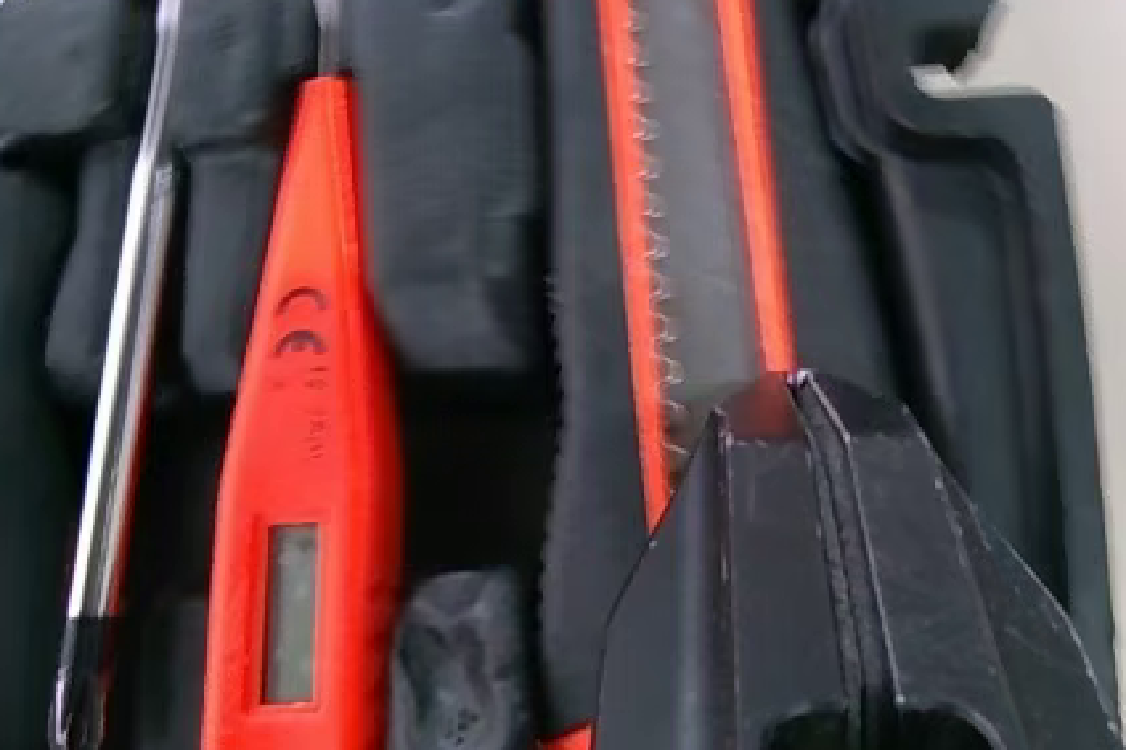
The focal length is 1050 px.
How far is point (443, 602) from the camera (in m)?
0.105
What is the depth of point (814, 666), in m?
0.061
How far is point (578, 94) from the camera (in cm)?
11.6
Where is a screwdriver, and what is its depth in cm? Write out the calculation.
Position in the image: (308, 486)
Edges: (223, 465), (398, 478)
Apparent span = sqrt((398 - 223)^2 + (478 - 465)^2) = 175 px
True span ≈ 1.7 cm
Depth = focal length * true span / apparent span = 1050 * 1.7 / 175 = 10.2 cm
